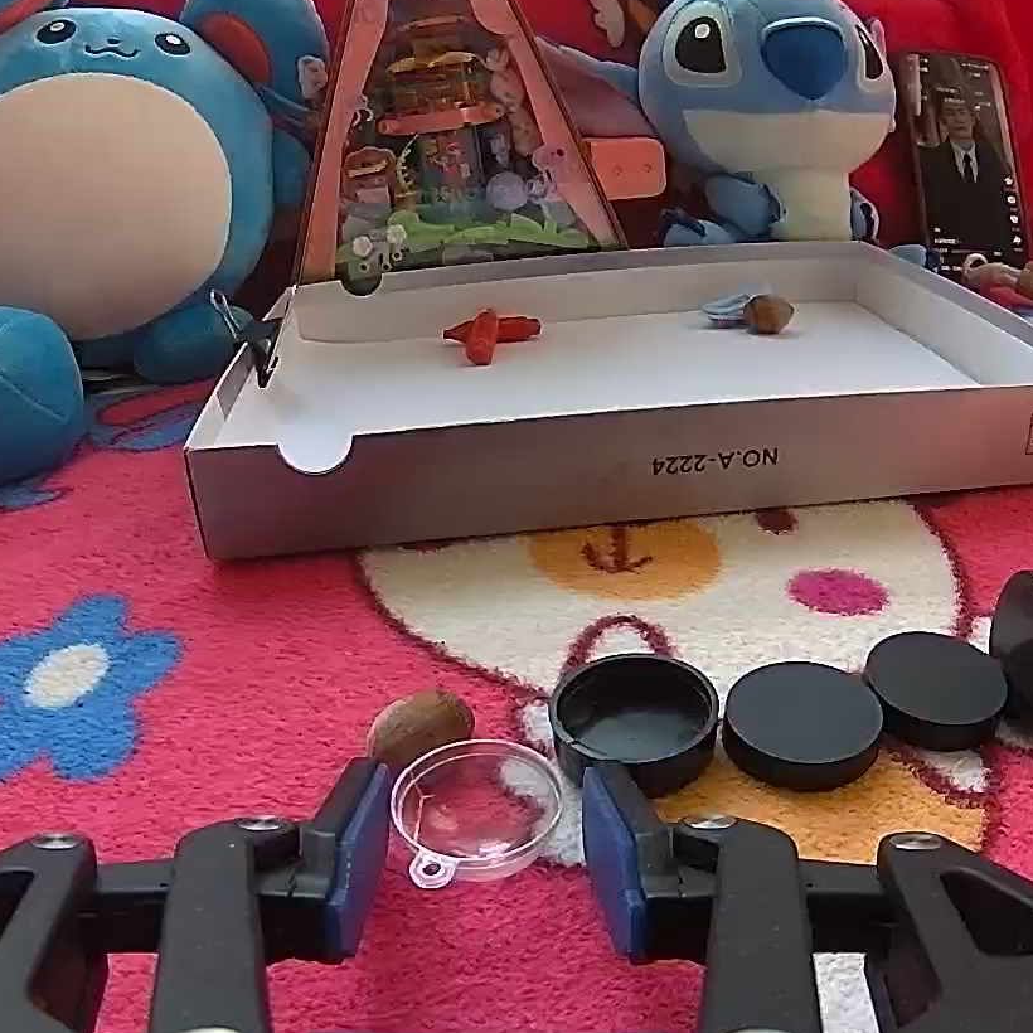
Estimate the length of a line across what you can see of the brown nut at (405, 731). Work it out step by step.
Actual span: about 2.2 cm
Edges: (366, 750), (465, 704)
Span in pixels = sqrt((465 - 366)^2 + (750 - 704)^2) = 109 px
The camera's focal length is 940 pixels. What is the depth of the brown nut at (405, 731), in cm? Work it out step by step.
Distance from the camera = focal length * actual span / span in pixels = 940 * 2.2 / 109 = 19.0 cm
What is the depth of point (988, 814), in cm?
15.9
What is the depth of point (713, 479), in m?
0.262
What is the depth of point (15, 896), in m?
0.084
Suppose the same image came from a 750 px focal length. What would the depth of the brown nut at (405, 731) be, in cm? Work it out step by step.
Distance from the camera = focal length * actual span / span in pixels = 750 * 2.2 / 109 = 15.1 cm
